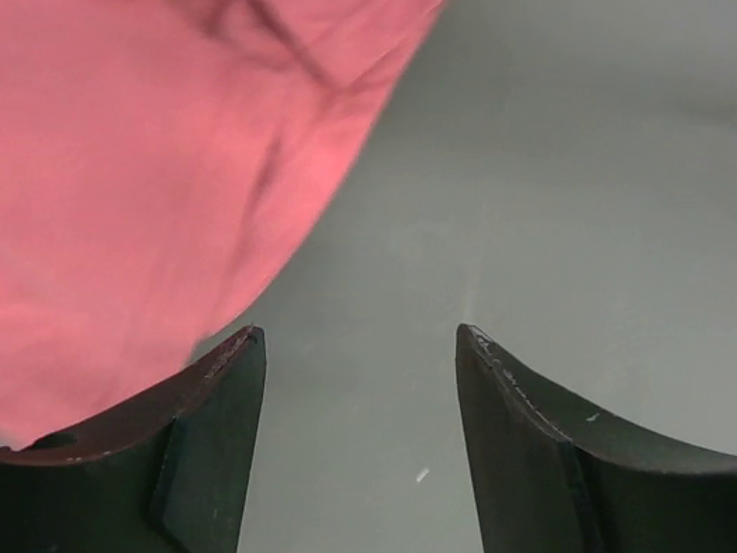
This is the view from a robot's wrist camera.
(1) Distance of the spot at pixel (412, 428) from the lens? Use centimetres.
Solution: 24.6 cm
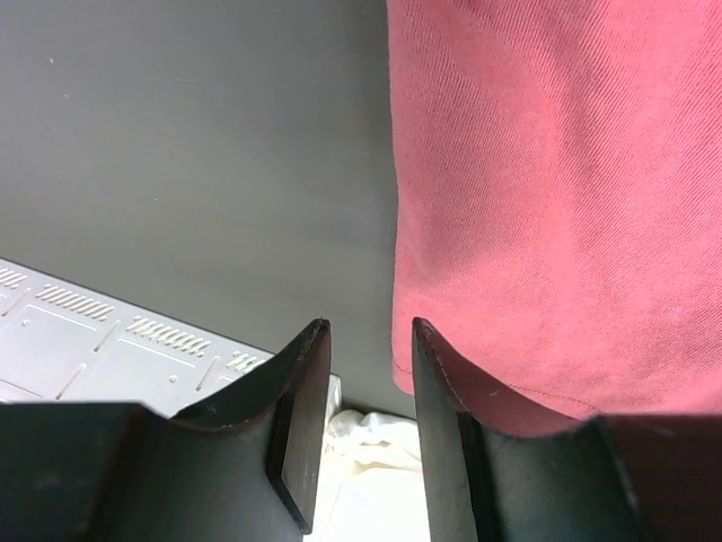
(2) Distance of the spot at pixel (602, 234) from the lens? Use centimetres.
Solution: 12.8 cm
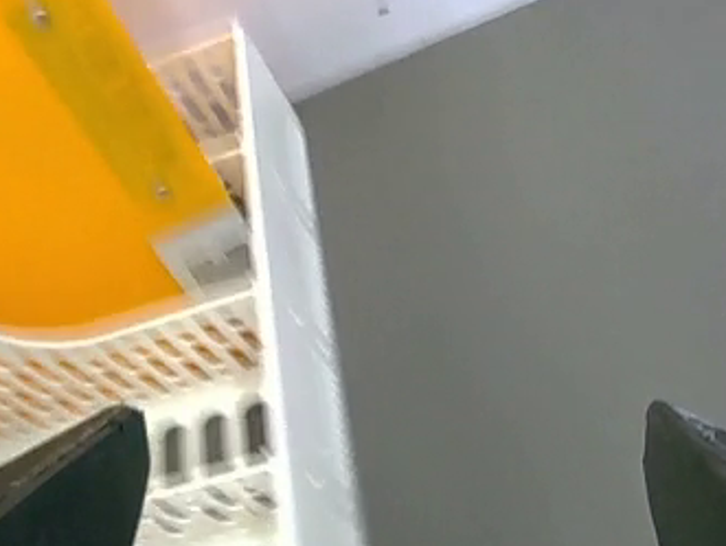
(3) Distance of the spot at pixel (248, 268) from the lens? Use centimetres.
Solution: 41.0 cm
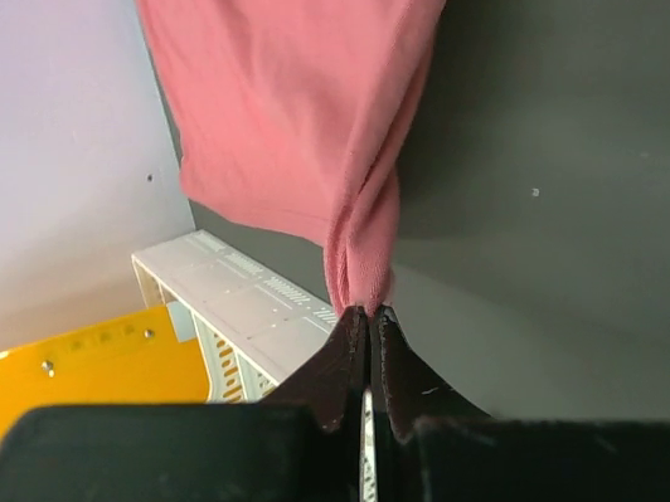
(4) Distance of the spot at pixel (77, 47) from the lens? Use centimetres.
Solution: 52.2 cm
